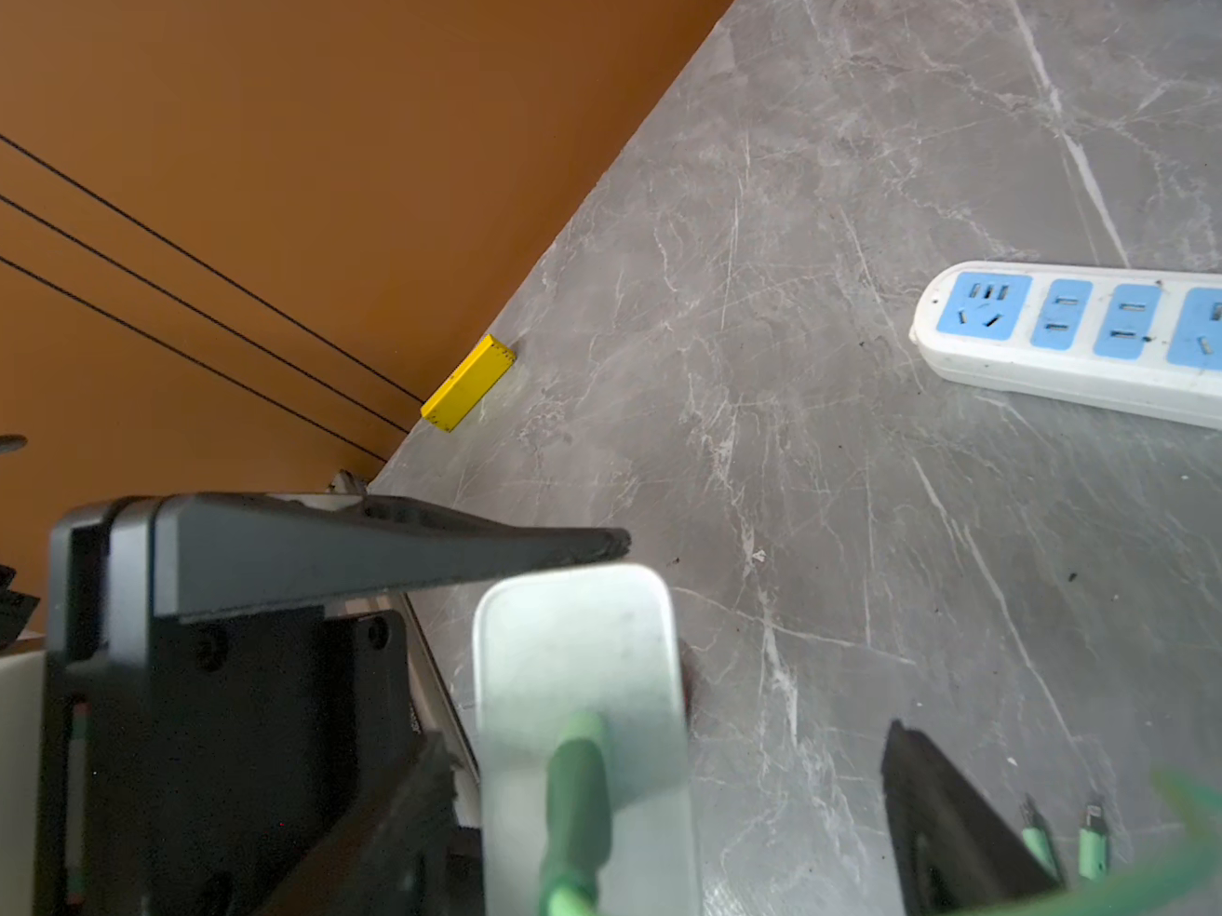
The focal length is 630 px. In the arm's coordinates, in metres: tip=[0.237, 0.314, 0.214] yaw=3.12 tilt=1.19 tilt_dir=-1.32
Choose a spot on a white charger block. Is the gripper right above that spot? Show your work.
White charger block: pixel (577, 666)
Where the gripper would land: (672, 766)
Error right in the picture: about -0.007 m
Error up in the picture: about 0.011 m
Picture right, in the arm's axes = (cos(yaw), sin(yaw)) = (cos(3.12), sin(3.12)) = (-1.000, 0.022)
Picture up, in the arm's axes = (-sin(yaw), cos(yaw)) = (-0.022, -1.000)
Move = error right * picture right + error up * picture up = -0.007 * (-1.000, 0.022) + 0.011 * (-0.022, -1.000) = (0.007, -0.011) m
Goal = tip + move = (0.237, 0.314) + (0.007, -0.011) = (0.244, 0.303) m
Distance to move = sqrt(0.007^2 + (-0.011)^2) = 0.013 m
Lined up (within 0.02 m)? 0.013 < 0.02, so yes
